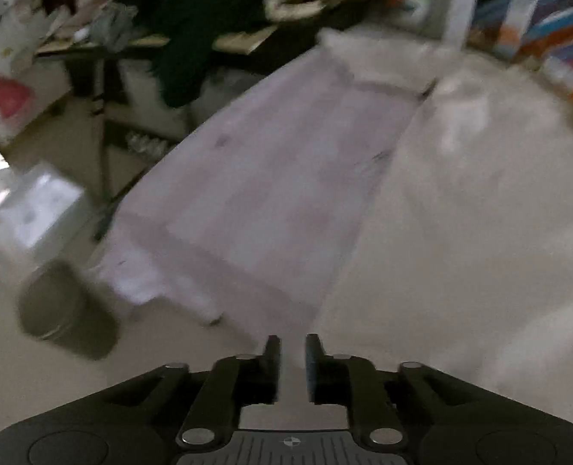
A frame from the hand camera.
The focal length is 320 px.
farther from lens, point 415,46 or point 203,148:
point 415,46
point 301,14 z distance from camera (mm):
464
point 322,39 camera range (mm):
477
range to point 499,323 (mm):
180
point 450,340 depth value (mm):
172
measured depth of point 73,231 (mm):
1095
